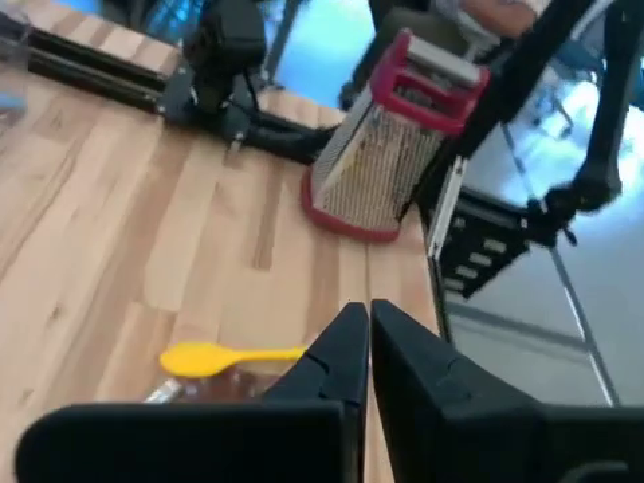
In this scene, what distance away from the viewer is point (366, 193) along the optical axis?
0.573 meters

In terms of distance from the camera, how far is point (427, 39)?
1976 millimetres

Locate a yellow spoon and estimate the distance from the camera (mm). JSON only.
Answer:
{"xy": [215, 360], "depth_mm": 409}

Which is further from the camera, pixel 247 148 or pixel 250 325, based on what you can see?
pixel 247 148

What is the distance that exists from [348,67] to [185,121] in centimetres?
237.4

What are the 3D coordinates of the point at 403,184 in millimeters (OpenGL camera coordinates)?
(106, 75, -567)

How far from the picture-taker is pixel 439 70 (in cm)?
47.2

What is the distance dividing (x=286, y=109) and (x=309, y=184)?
0.658 ft

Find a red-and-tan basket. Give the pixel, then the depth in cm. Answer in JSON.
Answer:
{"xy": [389, 141], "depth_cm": 52.0}

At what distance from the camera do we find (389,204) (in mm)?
590

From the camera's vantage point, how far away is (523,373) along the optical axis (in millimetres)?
1715

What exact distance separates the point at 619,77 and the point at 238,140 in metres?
0.568

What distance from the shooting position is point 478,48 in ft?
6.405

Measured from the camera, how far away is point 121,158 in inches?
21.11

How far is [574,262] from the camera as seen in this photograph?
2392 mm

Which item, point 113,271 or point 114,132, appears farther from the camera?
point 114,132

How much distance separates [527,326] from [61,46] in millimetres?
1929

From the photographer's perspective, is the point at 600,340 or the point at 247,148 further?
the point at 600,340

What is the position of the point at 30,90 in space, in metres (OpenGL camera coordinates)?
(-0.365, 0.189, -0.549)
